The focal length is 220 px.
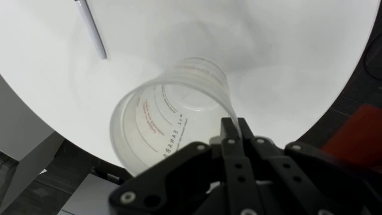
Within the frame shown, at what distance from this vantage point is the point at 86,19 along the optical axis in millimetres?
318

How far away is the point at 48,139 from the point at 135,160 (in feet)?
4.07

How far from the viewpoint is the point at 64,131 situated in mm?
482

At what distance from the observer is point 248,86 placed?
0.33 meters

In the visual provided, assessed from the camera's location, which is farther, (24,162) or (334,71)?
(24,162)

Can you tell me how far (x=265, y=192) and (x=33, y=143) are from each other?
4.190 feet

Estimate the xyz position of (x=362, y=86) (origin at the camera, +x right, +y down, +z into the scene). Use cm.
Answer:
(77.6, -9.5, 100.4)

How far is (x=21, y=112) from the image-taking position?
1.10 meters

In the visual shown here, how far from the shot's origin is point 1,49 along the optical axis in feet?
1.28

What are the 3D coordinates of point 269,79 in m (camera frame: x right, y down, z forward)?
(0.111, -0.041, 0.319)

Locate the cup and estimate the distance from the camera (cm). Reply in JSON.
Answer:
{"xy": [174, 116], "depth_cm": 24.7}

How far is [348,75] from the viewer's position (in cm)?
29.5

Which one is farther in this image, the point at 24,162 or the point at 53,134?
the point at 53,134

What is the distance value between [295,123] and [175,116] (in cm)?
21.1

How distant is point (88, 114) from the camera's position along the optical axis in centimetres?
43.8

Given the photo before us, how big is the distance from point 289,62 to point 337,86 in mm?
76

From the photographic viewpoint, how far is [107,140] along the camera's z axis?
0.47 m

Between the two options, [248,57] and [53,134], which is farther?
[53,134]
